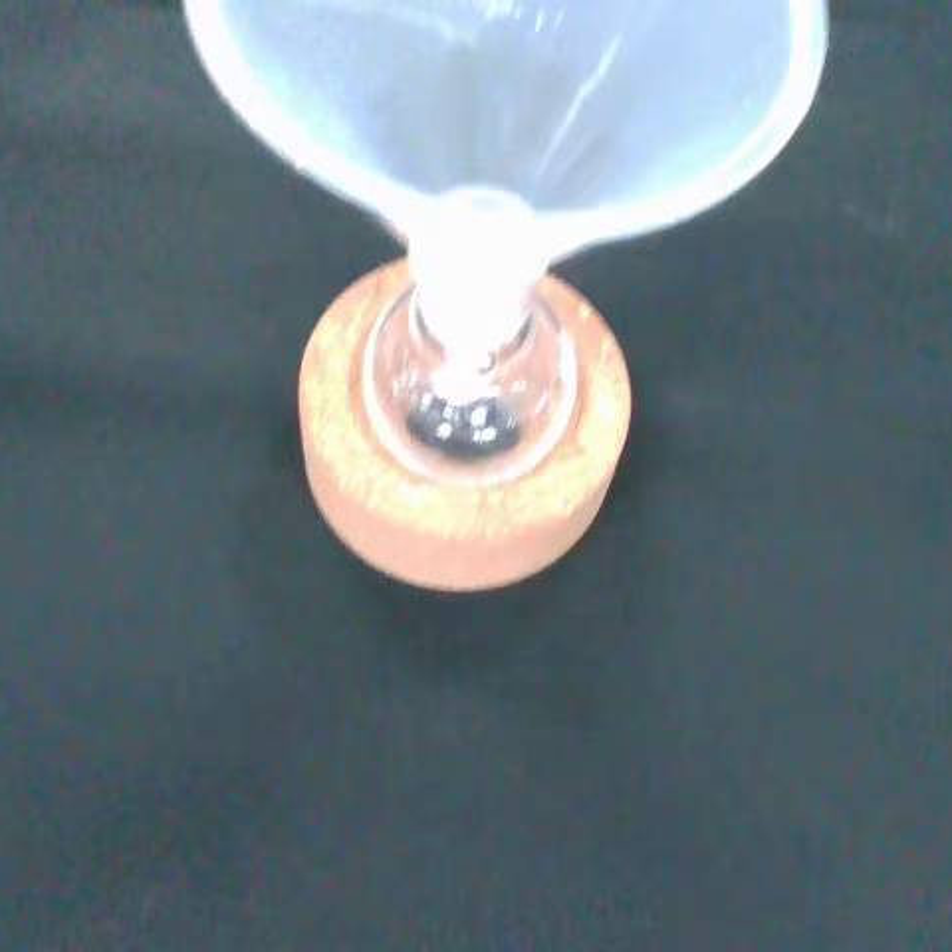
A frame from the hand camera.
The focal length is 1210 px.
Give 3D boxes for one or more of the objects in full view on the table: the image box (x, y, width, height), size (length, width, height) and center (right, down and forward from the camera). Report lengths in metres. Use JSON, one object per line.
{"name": "round cork stand", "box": [299, 258, 332, 333], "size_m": [0.076, 0.071, 0.031], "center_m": [-0.003, -0.010, 0.296]}

